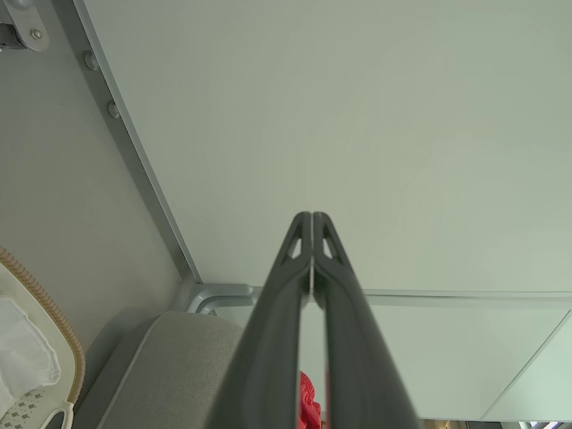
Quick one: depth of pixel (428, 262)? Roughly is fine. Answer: around 76cm
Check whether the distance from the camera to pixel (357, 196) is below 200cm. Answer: yes
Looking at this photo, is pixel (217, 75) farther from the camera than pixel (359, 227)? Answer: no
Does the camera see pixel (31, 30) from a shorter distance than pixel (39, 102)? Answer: yes
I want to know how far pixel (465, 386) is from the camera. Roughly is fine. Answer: around 116cm
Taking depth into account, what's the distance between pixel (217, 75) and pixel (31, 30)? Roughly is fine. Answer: around 28cm
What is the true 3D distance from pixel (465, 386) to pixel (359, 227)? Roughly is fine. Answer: around 99cm
